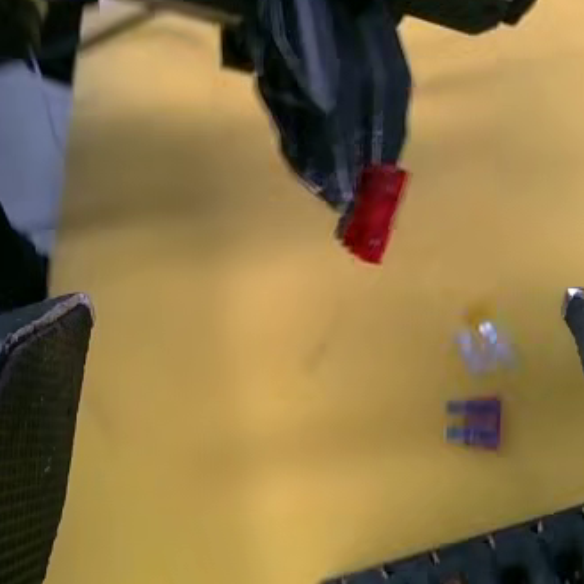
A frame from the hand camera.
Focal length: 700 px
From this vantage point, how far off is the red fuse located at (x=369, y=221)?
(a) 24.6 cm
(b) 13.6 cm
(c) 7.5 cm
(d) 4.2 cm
(b) 13.6 cm
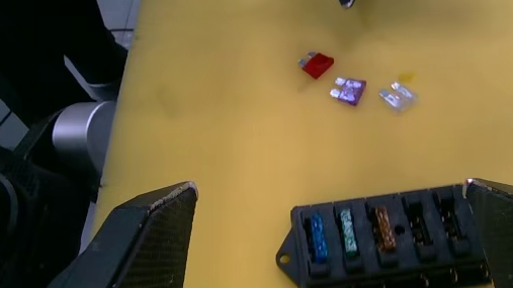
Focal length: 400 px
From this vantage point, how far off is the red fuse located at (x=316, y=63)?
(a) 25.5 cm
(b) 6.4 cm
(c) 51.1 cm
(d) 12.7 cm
(a) 25.5 cm
